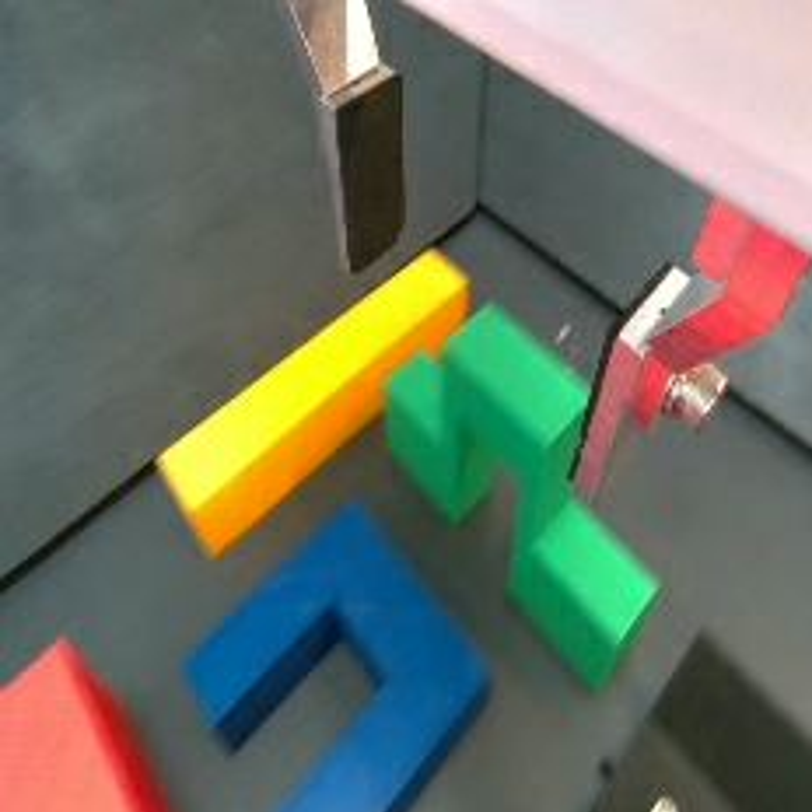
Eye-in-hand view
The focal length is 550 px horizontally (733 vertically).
> For this image, determine the depth of the block @ (239, 463). Report lengths in centimeters. Leave out the unit.
29.0
